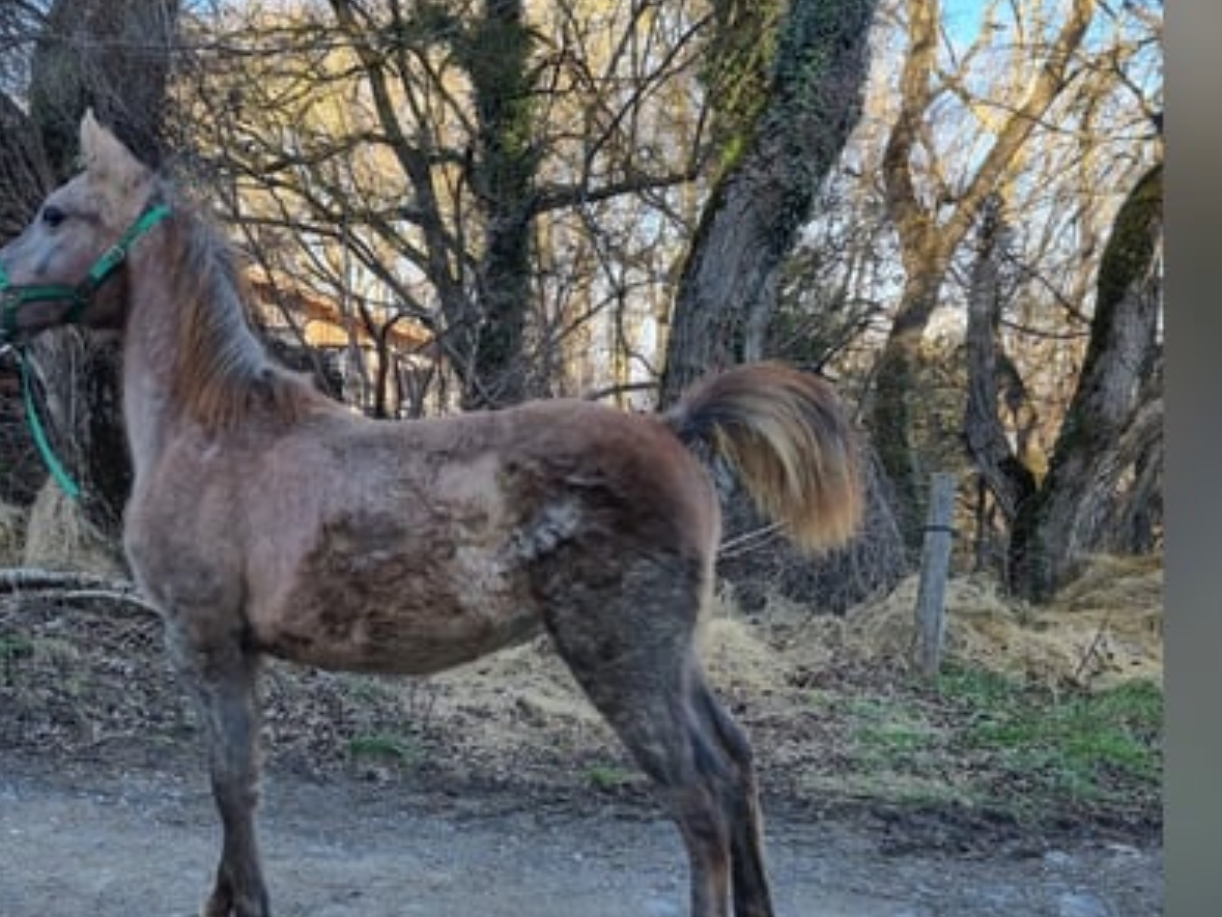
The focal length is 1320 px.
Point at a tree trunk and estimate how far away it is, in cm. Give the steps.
Location: (1099, 408)
Edge pixels: (1046, 598), (1161, 163)
Size in the image = sqrt((1161 - 1046)**2 + (598 - 163)**2) = 450 px
Actual size ~ 162.1 cm
Depth = focal length * actual size / size in the image = 1320 * 162.1 / 450 = 475.5 cm
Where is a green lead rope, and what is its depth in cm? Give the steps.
Location: (41, 430)
Edge pixels: (17, 352), (76, 498)
Size in the image = sqrt((76 - 17)**2 + (498 - 352)**2) = 157 px
Actual size ~ 26.2 cm
Depth = focal length * actual size / size in the image = 1320 * 26.2 / 157 = 220.3 cm
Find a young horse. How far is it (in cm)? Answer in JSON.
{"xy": [424, 539], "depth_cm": 177.3}
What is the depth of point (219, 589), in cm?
188.8
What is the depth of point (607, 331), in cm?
414.1
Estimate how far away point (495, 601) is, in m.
1.774
